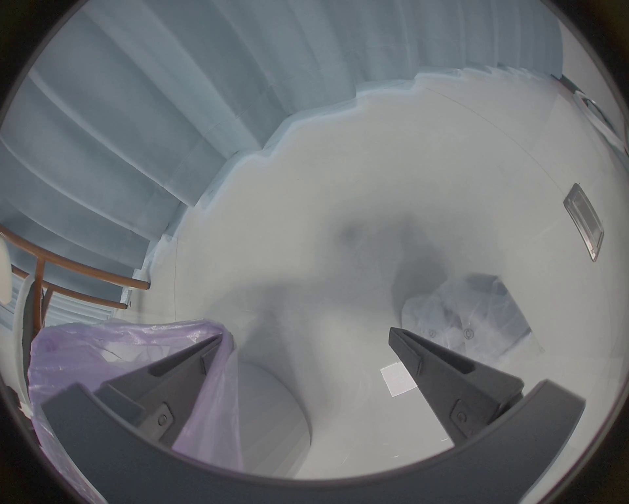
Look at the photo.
Judge whether the spot at (x=296, y=312) lies more than 0.1 meters away from the camera. Answer yes or no.
Answer:
yes
Tell me how far into the scene the spot at (x=462, y=332) sits, measured from the camera. Give it in meters. Use a full sentence.
Answer:
The camera sees the spot at (x=462, y=332) at a depth of 0.094 meters.
I need the actual distance from the spot at (x=256, y=314) to the spot at (x=398, y=108), not the on-screen one. Give it in meters. Use a full sentence.
Answer:
distance from the spot at (x=256, y=314) to the spot at (x=398, y=108) is roughly 0.479 meters
Does the spot at (x=225, y=220) or the spot at (x=425, y=147) sit farther from the camera? Use a full sentence.
Answer:
Of the spot at (x=225, y=220) and the spot at (x=425, y=147), the one with the larger depth is the spot at (x=225, y=220).
